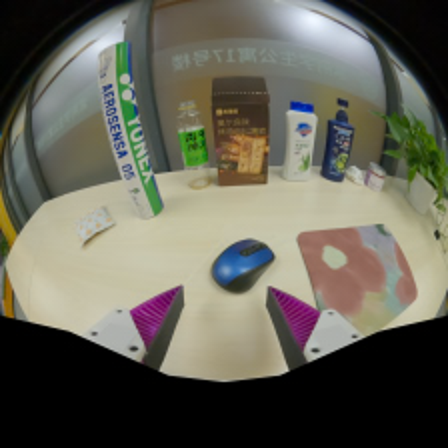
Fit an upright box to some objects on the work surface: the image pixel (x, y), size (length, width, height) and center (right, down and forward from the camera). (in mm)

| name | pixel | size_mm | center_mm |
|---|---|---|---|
| blue computer mouse | [243, 263] | [82, 52, 38] | [26, 58, 228] |

